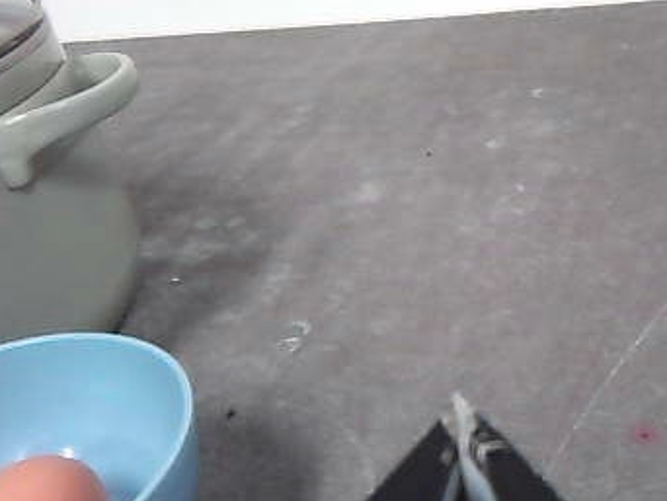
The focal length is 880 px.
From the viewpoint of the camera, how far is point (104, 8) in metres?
0.897

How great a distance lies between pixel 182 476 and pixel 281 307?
0.546 ft

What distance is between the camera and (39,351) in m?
0.318

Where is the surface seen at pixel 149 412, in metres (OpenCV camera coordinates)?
(-0.061, 0.055, 0.308)

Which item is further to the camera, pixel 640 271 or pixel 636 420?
pixel 640 271

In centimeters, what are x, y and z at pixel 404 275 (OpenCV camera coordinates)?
(3.4, 1.2, 42.0)

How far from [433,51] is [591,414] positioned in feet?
1.479

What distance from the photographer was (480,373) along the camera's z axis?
0.344 metres

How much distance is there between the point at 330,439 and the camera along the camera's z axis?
33.0 cm

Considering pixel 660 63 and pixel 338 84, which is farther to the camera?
pixel 338 84

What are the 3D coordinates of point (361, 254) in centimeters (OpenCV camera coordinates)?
(1.4, 0.2, 44.7)

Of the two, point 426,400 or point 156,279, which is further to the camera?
point 156,279

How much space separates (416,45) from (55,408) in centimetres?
48.6

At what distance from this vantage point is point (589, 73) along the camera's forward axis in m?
0.600

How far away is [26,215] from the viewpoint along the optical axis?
342 mm

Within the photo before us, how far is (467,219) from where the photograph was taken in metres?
0.455

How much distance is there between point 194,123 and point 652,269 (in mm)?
377

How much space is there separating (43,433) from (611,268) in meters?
0.242

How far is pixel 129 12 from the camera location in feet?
2.920

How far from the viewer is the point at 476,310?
0.383 metres

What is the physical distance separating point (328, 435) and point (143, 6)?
2.138 ft

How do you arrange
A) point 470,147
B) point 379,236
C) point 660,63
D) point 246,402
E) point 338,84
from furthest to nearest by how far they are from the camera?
point 338,84 > point 660,63 > point 470,147 > point 379,236 > point 246,402

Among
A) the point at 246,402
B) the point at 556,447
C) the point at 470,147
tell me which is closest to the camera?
the point at 556,447
